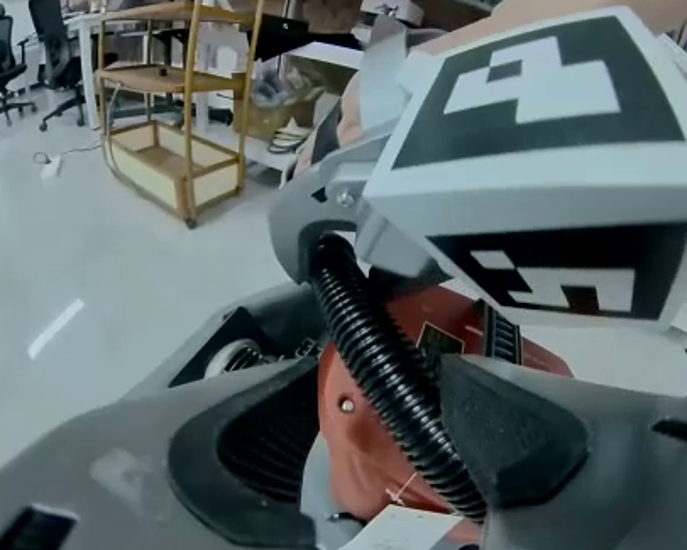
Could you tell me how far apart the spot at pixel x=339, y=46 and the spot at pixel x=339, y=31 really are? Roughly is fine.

about 70 centimeters

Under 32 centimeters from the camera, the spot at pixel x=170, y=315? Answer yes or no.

no

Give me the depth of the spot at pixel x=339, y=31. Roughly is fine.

about 98 centimeters

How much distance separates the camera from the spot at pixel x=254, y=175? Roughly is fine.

about 111 centimeters

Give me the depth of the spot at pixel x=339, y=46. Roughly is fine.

about 58 centimeters

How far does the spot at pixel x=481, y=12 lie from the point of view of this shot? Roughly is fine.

about 69 centimeters

